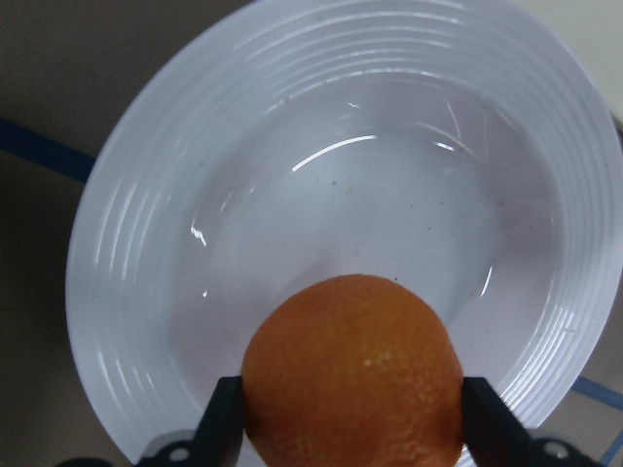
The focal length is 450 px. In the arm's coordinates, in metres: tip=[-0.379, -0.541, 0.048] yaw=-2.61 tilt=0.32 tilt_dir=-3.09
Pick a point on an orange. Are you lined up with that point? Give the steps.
Orange: at (353, 374)
Going straight down, the gripper lands at: (349, 397)
Gap right in the picture ≈ -0.005 m
Gap up in the picture ≈ 0.021 m
Picture right, in the arm's axes = (cos(yaw), sin(yaw)) = (cos(-2.61), sin(-2.61)) = (-0.862, -0.507)
Picture up, in the arm's axes = (-sin(yaw), cos(yaw)) = (0.507, -0.862)
Move = gap right × picture right + gap up × picture up = -0.005 × (-0.862, -0.507) + 0.021 × (0.507, -0.862) = (0.015, -0.016) m
New position = tip + move = (-0.379, -0.541) + (0.015, -0.016) = (-0.364, -0.557) m
Distance to move = √(0.015² + (-0.016)²) = 0.022 m
Lined up (within 0.02 m)? 0.022 ≥ 0.02, so no
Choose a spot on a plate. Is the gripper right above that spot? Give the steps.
Plate: at (424, 145)
Going straight down, the gripper lands at: (349, 397)
Gap right in the picture ≈ 0.046 m
Gap up in the picture ≈ 0.084 m
Picture right, in the arm's axes = (cos(yaw), sin(yaw)) = (cos(-2.61), sin(-2.61)) = (-0.862, -0.507)
Picture up, in the arm's axes = (-sin(yaw), cos(yaw)) = (0.507, -0.862)
Move = gap right × picture right + gap up × picture up = 0.046 × (-0.862, -0.507) + 0.084 × (0.507, -0.862) = (0.003, -0.096) m
New position = tip + move = (-0.379, -0.541) + (0.003, -0.096) = (-0.376, -0.637) m
Distance to move = √(0.003² + (-0.096)²) = 0.096 m
Lined up (within 0.02 m)? 0.096 ≥ 0.02, so no
